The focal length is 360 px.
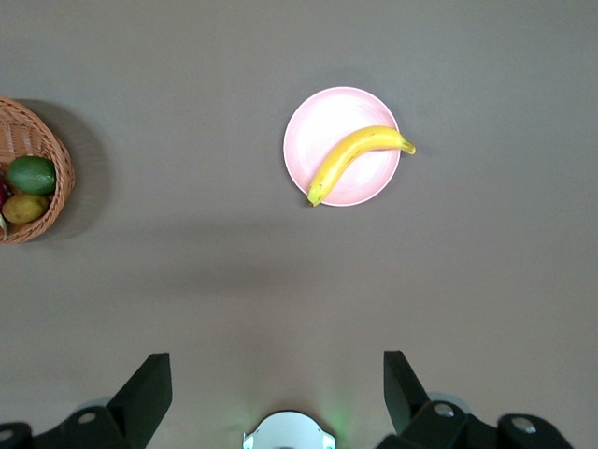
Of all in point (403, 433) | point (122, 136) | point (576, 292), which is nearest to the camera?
point (403, 433)

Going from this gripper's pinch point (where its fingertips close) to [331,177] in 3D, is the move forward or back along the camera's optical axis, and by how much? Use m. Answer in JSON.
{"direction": "forward", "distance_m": 0.428}

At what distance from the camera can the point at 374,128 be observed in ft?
1.925

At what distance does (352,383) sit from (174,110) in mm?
616

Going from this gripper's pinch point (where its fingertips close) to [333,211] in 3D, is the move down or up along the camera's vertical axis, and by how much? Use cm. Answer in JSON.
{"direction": "up", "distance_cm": 8.5}

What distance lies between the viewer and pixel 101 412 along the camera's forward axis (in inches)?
4.18

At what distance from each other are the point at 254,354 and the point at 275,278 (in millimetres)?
163

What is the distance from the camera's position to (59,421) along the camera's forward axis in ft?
2.443

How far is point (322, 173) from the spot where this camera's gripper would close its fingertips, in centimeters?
45.5

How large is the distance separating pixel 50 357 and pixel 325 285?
0.569m

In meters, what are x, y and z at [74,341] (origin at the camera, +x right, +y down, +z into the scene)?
(-0.450, 0.230, 0.711)

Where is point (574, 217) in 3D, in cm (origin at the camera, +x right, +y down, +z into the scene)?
(49.6, -1.6, 65.0)

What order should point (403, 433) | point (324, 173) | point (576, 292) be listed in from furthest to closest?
point (576, 292)
point (324, 173)
point (403, 433)

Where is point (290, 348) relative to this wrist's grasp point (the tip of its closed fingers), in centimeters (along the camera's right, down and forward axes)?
(-1.1, 18.0, 54.3)

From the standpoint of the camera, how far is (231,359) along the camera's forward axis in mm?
713

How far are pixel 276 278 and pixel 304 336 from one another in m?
0.129

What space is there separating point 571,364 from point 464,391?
0.213 m

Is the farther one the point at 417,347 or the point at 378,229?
the point at 417,347

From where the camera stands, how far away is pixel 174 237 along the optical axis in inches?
26.29

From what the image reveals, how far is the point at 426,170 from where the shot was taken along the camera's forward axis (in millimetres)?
639

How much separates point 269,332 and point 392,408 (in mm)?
593

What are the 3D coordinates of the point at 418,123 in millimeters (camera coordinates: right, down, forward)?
(202, -178, 624)

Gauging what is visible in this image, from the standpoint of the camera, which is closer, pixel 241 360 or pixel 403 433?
pixel 403 433

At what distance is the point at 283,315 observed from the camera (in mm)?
694

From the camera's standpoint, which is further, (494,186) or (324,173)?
(494,186)

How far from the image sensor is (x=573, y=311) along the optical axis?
685mm

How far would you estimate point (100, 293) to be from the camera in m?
0.691
